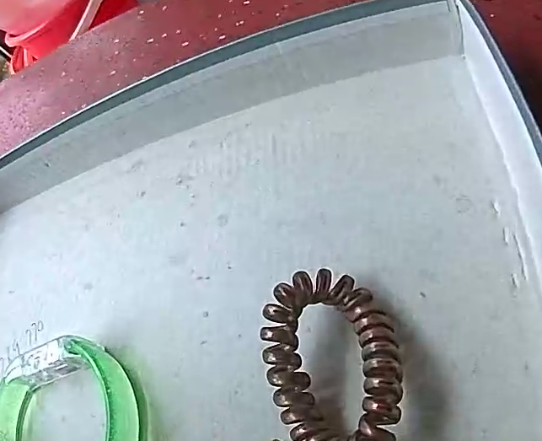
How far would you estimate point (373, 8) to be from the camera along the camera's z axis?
0.18 metres

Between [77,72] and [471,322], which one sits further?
[77,72]

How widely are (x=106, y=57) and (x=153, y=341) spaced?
214 mm

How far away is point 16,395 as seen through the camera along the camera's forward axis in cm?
19.4

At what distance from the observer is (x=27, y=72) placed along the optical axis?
37.1 centimetres

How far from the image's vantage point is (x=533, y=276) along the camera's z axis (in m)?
0.14

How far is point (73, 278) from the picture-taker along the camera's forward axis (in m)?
0.22

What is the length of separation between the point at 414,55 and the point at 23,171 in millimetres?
194

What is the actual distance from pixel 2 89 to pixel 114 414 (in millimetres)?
325

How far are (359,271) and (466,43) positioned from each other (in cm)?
10.4

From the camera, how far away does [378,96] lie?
202 mm

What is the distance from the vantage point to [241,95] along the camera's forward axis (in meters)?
0.22

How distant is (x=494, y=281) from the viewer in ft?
0.49

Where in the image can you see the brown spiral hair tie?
[330, 372]

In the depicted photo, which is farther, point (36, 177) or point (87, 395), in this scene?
point (36, 177)

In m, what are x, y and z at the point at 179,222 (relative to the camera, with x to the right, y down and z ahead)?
(-0.037, 0.000, 0.209)

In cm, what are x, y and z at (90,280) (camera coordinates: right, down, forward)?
(-7.8, 2.3, 21.5)

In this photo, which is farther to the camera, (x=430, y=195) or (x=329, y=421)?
(x=430, y=195)
